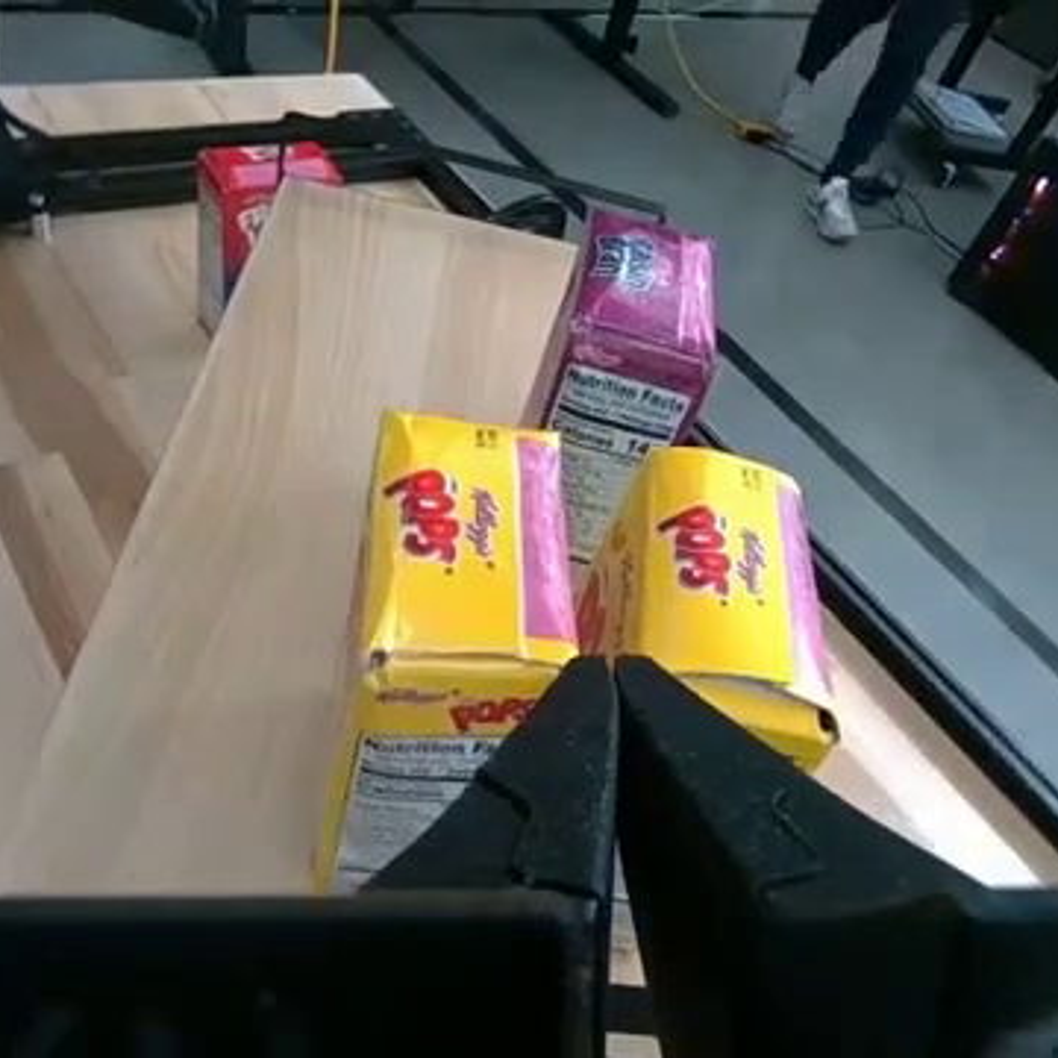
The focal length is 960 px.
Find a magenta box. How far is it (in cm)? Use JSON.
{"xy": [633, 377], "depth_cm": 26.0}
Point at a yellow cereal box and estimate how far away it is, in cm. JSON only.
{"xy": [697, 601], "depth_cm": 19.0}
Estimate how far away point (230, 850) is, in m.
0.261
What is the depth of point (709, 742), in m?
0.081
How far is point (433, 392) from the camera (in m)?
0.413
